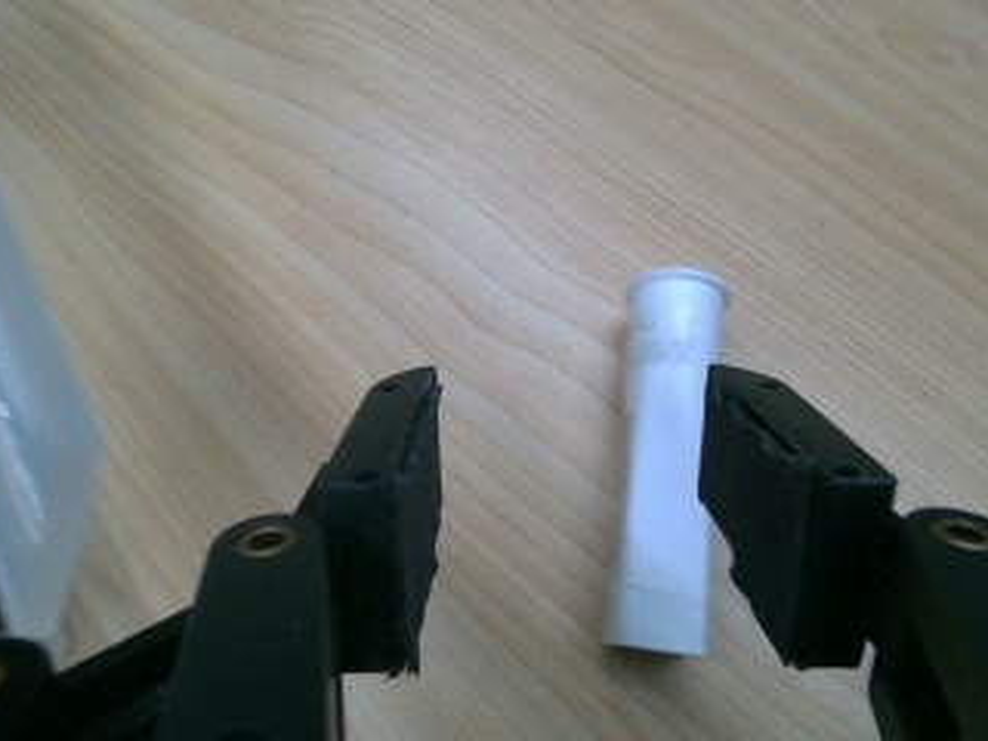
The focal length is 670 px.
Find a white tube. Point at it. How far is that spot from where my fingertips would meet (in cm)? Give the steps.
Where the fingertips would meet: at (567, 409), depth ~ 11.2 cm
White tube: at (665, 477), depth ~ 14.9 cm
Ahead = object depth - fingertip depth = 14.9 - 11.2 = 3.7 cm
Right of the fingertips ~ 2.5 cm
Down from the fingertips ~ 1.7 cm
Total distance = sqrt(ahead**2 + right**2 + down**2) = sqrt(3.7**2 + 2.5**2 + 1.7**2) = 4.8 cm
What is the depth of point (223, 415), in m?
0.172
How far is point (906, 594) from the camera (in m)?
0.065
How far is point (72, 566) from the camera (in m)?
0.156
